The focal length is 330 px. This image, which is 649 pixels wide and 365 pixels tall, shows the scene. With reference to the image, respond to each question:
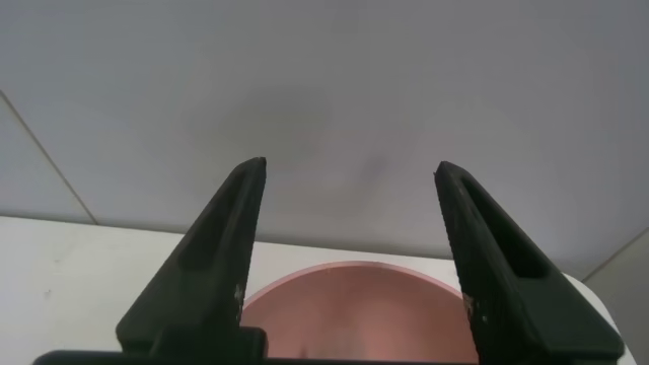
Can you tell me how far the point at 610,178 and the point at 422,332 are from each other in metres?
0.148

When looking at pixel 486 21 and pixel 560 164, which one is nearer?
pixel 486 21

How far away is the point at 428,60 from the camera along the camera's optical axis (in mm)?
151

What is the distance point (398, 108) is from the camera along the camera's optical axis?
17.0 cm

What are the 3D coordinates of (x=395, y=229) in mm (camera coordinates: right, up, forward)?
(54, -32, 240)

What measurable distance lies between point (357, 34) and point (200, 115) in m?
0.094

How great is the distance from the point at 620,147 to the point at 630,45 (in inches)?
2.46

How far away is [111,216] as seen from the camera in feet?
0.825

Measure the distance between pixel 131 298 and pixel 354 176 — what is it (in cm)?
16.5

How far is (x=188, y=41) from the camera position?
0.151 m

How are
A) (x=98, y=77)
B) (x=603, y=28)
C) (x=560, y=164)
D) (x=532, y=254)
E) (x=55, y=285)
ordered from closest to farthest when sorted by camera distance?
(x=532, y=254)
(x=603, y=28)
(x=98, y=77)
(x=560, y=164)
(x=55, y=285)

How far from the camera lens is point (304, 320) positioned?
6.45 inches

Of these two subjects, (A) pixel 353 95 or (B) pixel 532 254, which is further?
(A) pixel 353 95

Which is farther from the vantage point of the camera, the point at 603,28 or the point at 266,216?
the point at 266,216

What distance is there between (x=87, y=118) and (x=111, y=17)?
2.68 inches

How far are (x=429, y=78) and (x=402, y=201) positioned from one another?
3.44 inches

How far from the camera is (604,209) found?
8.38 inches

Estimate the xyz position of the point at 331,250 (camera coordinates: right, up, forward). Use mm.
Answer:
(7, -48, 245)

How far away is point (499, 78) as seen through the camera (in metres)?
0.155

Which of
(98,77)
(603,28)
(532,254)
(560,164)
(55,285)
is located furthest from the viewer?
(55,285)

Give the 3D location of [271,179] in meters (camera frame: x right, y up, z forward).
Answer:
(-0.033, 0.004, 0.212)

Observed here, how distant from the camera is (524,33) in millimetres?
140

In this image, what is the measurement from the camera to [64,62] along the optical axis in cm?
16.3
